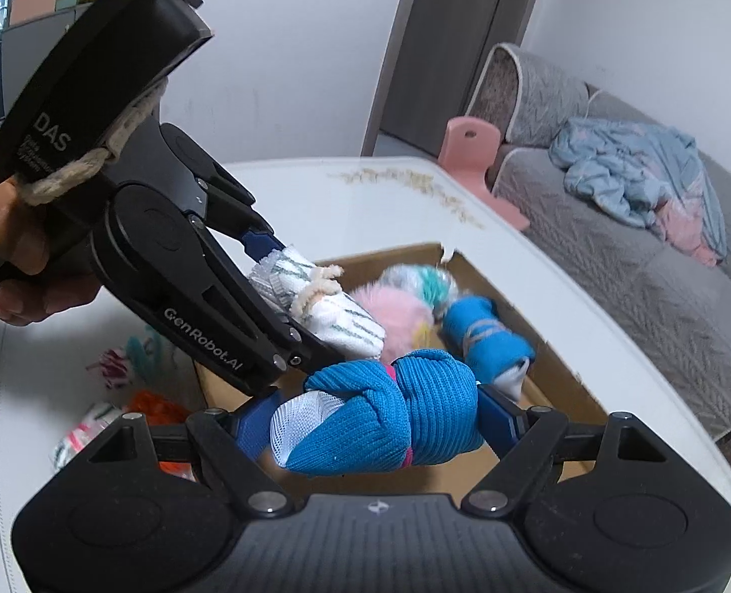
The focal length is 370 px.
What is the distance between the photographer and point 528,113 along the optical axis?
1108mm

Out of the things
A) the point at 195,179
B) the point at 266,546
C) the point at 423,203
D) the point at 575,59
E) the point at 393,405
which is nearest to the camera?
the point at 266,546

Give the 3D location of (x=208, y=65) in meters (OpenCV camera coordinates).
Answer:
(-0.509, -0.749, 0.961)

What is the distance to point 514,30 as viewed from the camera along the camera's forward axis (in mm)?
1460

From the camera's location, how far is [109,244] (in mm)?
90

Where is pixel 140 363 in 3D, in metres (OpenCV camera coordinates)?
(-0.148, 0.043, 0.211)

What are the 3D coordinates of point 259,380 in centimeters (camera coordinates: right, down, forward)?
(-3.7, 2.9, 12.5)

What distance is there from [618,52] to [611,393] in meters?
1.742

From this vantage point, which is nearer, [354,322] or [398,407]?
[398,407]

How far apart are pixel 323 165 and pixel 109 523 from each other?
528mm

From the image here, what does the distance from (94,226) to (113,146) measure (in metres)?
0.027

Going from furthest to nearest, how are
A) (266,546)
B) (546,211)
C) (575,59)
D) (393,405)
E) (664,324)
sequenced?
(575,59)
(546,211)
(664,324)
(393,405)
(266,546)

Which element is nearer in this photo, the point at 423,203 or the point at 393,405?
the point at 393,405

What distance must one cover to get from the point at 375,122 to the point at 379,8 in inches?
20.00

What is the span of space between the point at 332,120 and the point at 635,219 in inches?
45.29

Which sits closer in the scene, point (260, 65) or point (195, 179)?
point (195, 179)

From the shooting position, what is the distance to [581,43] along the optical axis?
1.272m

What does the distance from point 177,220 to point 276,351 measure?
62 mm

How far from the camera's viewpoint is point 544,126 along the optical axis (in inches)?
46.41

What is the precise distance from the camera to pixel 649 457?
2.38 inches

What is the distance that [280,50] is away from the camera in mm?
1052

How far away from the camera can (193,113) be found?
3.451ft

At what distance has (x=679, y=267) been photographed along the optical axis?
813 mm
